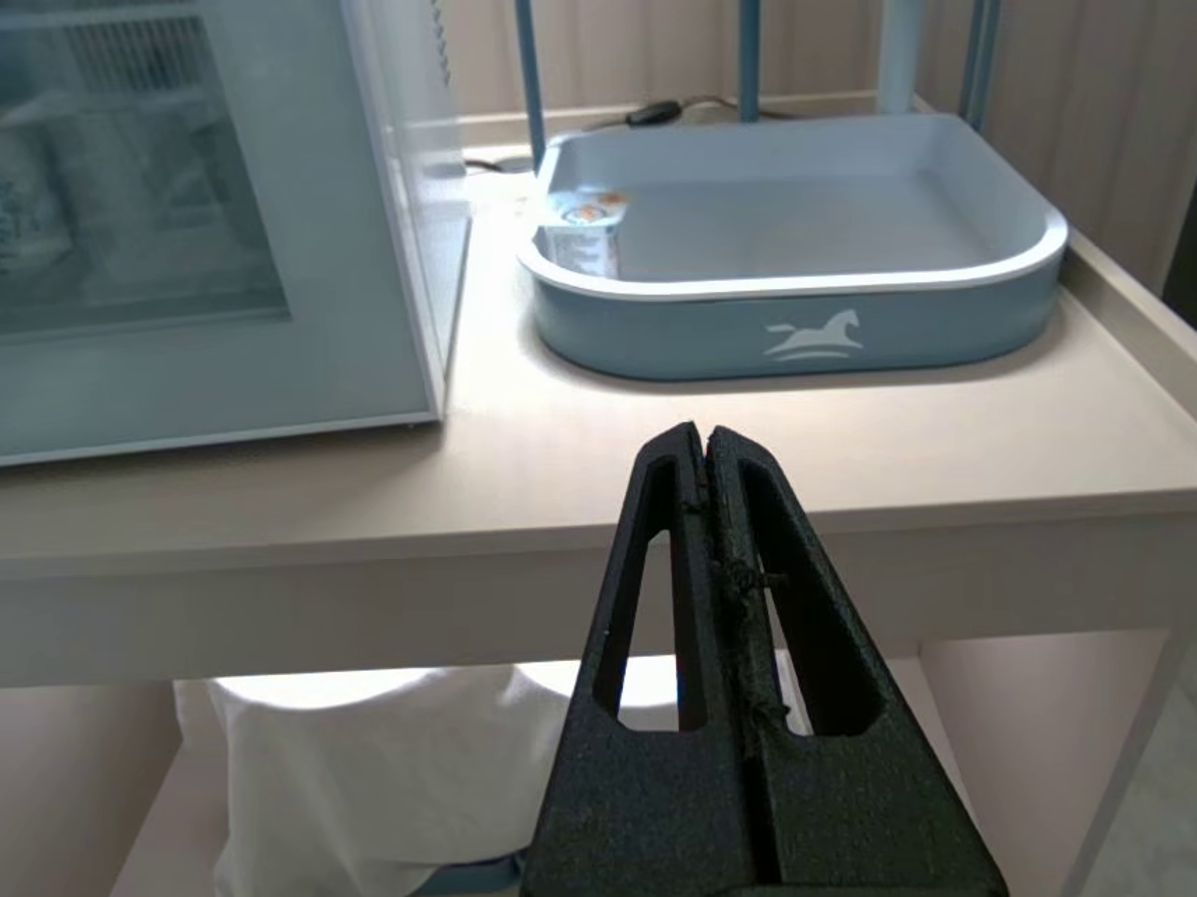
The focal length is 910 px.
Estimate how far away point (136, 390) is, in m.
0.47
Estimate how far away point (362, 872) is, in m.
0.76
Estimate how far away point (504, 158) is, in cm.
87.2
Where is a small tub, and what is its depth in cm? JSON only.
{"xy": [840, 246], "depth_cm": 68.5}
